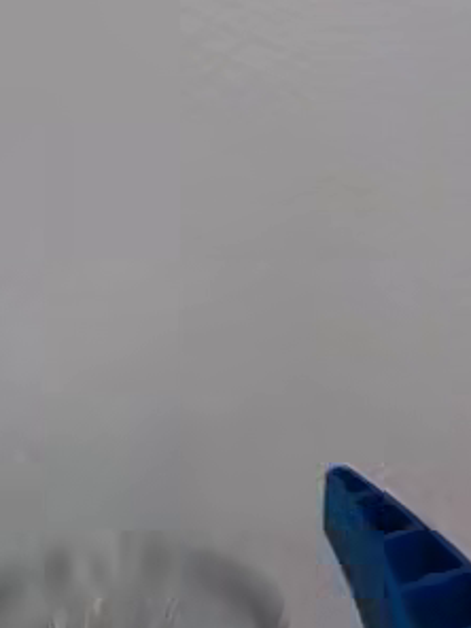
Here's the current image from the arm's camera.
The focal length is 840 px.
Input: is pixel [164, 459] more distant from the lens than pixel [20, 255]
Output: yes
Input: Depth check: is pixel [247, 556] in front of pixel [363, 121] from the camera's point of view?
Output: no
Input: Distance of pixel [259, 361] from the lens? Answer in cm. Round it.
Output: ~22cm
